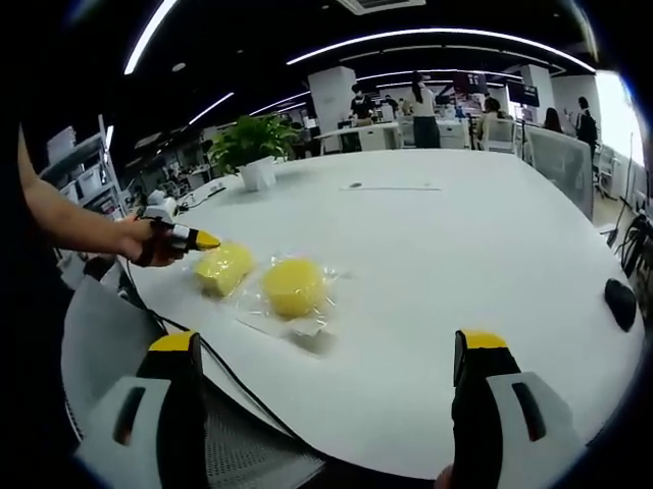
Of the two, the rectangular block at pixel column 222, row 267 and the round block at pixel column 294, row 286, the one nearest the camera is the round block.
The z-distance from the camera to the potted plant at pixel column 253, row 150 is 0.755 meters.
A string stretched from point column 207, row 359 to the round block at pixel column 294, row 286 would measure 0.159 meters.
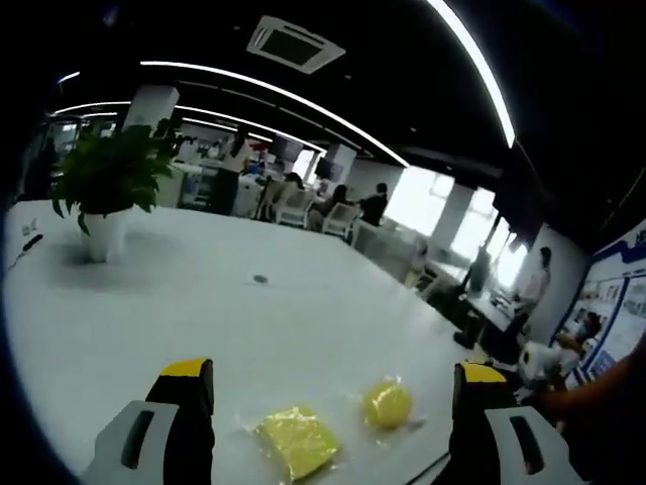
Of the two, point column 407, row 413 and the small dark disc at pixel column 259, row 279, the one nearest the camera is point column 407, row 413.
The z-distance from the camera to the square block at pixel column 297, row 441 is 0.177 meters.
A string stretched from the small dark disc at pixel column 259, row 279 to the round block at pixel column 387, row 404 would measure 0.439 meters.
